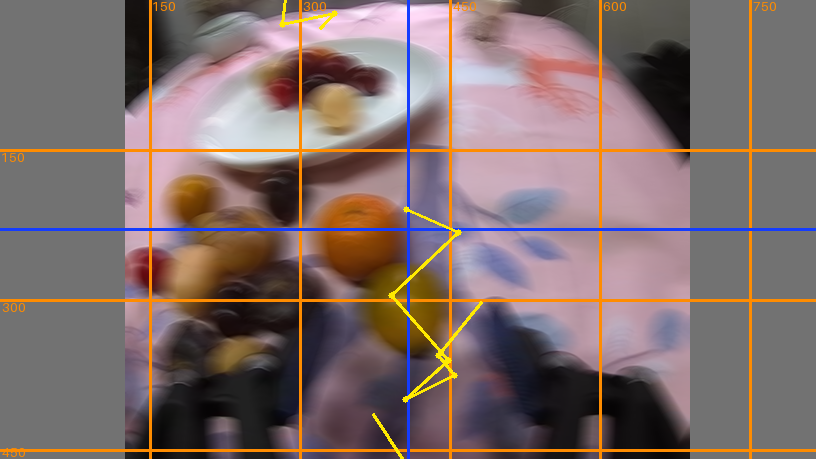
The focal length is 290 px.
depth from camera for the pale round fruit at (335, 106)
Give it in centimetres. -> Approximately 21.1 cm
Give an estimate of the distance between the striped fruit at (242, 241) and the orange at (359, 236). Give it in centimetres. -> Approximately 6.7 cm
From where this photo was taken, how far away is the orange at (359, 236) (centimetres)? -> Approximately 13.6 cm
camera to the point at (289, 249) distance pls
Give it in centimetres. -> Approximately 17.1 cm
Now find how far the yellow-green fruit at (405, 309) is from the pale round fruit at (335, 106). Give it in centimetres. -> Approximately 17.1 cm
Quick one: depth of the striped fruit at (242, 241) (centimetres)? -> Approximately 13.9 cm
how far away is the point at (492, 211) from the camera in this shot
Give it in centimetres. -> Approximately 18.1 cm
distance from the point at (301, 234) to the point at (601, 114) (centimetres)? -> Approximately 30.7 cm
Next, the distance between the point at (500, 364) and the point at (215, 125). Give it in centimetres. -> Approximately 31.6 cm
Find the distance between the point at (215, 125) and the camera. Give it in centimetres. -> Approximately 23.8 cm
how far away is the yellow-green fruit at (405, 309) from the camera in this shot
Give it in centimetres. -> Approximately 11.6 cm
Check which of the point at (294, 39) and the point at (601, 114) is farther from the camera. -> The point at (294, 39)
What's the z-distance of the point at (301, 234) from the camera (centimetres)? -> Approximately 17.8 cm
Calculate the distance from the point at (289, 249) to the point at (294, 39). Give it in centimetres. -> Approximately 48.2 cm
